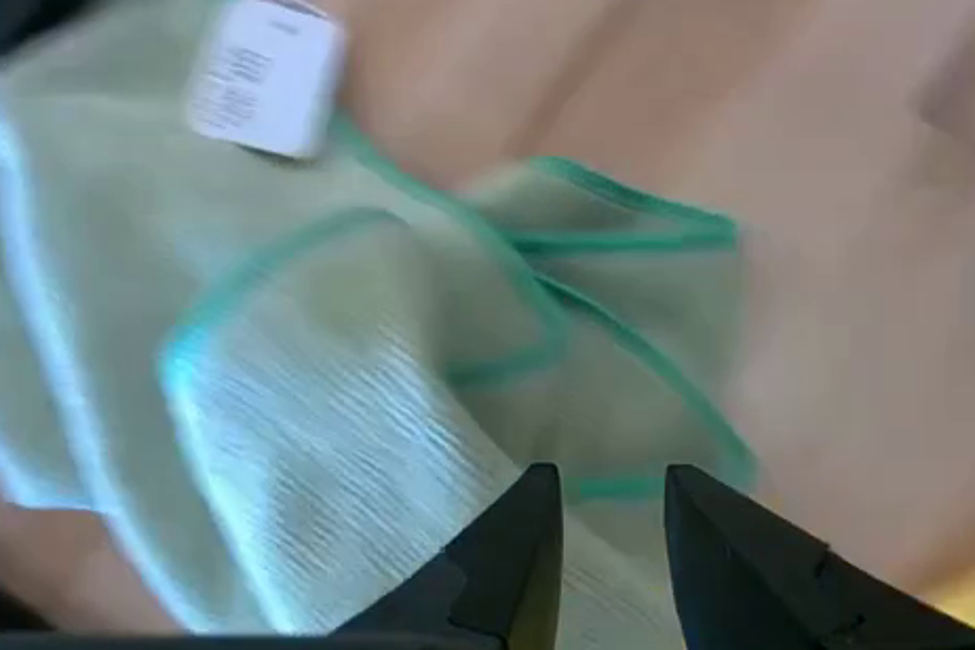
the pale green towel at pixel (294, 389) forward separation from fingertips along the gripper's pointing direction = 0.039 meters
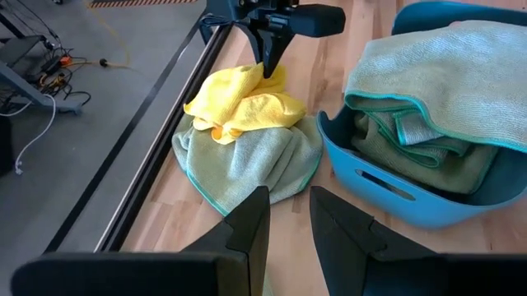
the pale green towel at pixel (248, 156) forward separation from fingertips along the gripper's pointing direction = 0.257 meters
